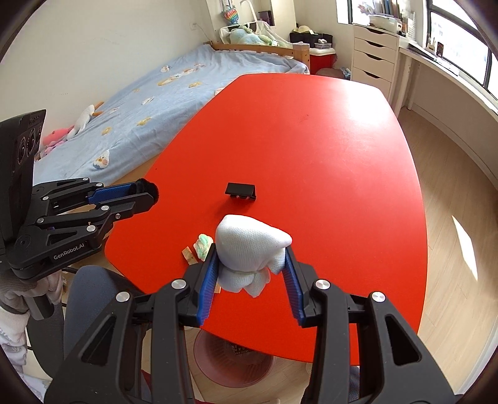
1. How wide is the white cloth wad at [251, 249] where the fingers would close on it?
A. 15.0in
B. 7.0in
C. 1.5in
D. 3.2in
C
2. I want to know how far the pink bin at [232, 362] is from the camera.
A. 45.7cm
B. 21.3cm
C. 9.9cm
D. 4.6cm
A
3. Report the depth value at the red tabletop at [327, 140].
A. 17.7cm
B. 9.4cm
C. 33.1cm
C
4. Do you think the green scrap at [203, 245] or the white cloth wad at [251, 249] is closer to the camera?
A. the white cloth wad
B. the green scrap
A
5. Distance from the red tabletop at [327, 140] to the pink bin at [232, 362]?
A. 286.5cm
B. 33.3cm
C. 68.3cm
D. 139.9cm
C
